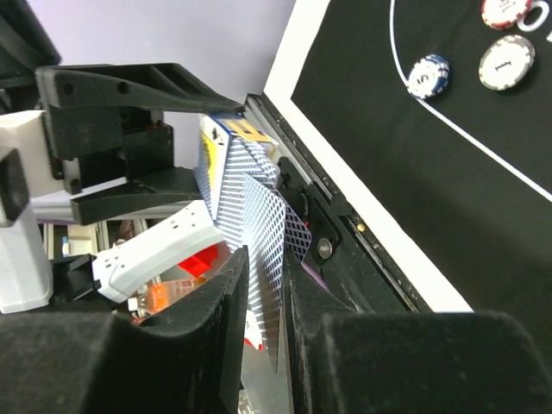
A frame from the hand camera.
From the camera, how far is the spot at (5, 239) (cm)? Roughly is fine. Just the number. 34
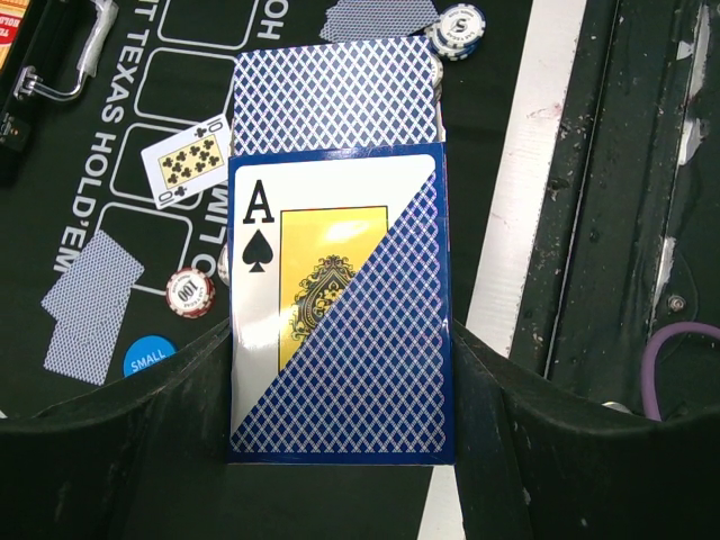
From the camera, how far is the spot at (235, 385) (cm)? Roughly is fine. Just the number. 9
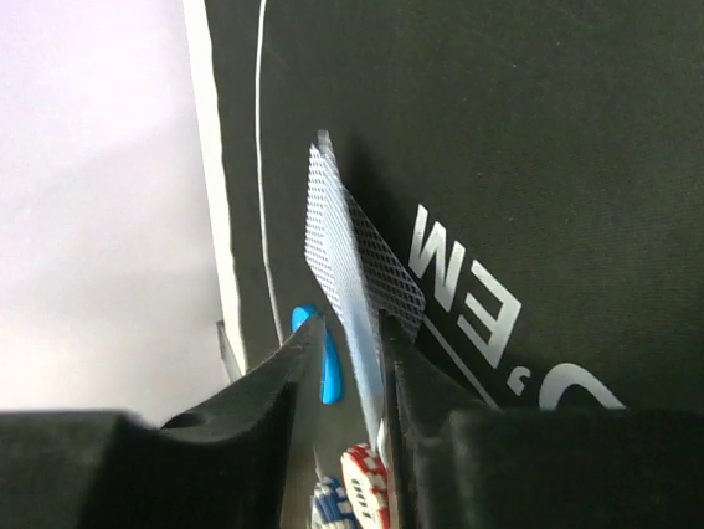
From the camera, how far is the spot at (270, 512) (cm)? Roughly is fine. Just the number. 9
